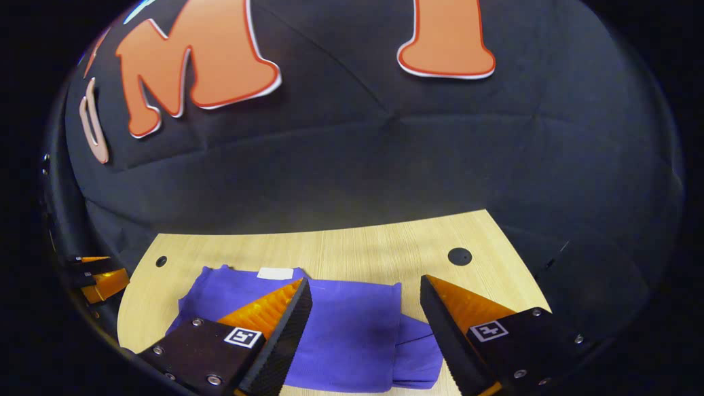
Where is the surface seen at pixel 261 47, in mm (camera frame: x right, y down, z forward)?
(-115, -210, 191)

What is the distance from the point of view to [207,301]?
0.340 m

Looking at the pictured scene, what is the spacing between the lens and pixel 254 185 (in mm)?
388

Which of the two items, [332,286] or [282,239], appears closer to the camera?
[332,286]

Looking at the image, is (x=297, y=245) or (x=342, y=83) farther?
(x=297, y=245)

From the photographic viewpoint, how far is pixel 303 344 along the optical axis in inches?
10.90

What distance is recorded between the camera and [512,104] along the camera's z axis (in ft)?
0.881

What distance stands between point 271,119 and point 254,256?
1.222 ft

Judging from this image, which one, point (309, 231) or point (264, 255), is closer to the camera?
point (264, 255)

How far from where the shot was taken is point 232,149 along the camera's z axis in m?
0.315

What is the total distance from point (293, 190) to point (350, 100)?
21.9 centimetres

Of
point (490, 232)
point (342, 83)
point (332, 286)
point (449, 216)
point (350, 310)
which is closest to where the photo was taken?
point (342, 83)

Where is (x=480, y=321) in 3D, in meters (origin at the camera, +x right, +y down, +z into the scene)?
(0.061, 0.068, 0.075)

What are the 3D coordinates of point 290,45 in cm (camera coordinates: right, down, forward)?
(-7.7, -21.0, 19.8)

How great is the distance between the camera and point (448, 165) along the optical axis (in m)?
0.382

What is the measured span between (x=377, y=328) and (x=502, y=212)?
0.465 meters

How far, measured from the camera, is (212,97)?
0.760 feet

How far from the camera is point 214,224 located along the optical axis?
1.607 ft

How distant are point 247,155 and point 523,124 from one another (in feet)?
1.662

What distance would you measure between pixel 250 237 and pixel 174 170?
0.288 m

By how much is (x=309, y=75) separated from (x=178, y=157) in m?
0.295

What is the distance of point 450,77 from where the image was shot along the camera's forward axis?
24.1 centimetres

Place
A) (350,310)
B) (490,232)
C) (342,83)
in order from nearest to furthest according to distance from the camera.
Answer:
1. (342,83)
2. (350,310)
3. (490,232)
